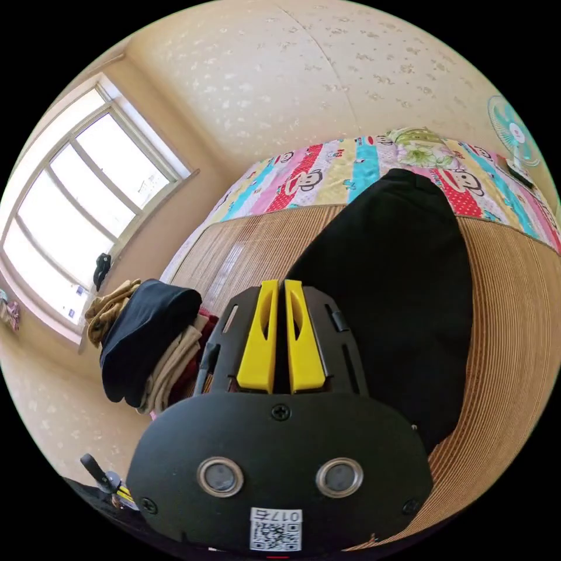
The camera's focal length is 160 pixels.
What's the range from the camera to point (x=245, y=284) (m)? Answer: 0.461 metres
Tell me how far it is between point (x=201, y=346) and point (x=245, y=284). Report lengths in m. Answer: 0.206 metres
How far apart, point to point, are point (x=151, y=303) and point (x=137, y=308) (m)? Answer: 0.060 metres
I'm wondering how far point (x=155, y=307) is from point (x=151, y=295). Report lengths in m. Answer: 0.079 metres
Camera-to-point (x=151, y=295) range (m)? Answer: 0.353 metres
